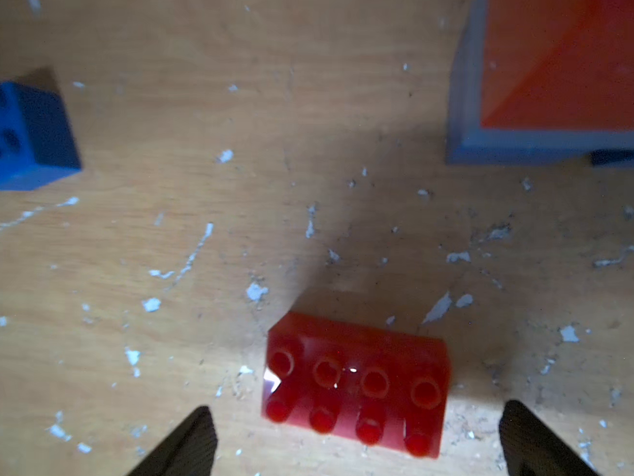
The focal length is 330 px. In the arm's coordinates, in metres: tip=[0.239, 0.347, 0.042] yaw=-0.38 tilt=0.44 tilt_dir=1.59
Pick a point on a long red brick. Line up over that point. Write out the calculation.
Long red brick: pixel (357, 384)
Where the gripper would land: (360, 394)
Gap right in the image ~ -0.001 m
Gap up in the image ~ 0.003 m
Image right, in the arm's axes = (cos(yaw), sin(yaw)) = (cos(-0.38), sin(-0.38)) = (0.929, -0.371)
Image up, in the arm's axes = (-sin(yaw), cos(yaw)) = (0.371, 0.929)
Move = gap right * image right + gap up * image up = -0.001 * (0.929, -0.371) + 0.003 * (0.371, 0.929) = (0.000, 0.003) m
Target = tip + move = (0.239, 0.347) + (0.000, 0.003) = (0.239, 0.350) m
Length of the move = sqrt(0.000**2 + 0.003**2) = 0.003 m
Lined up before the move (within 0.02 m)? 0.003 < 0.02, so yes
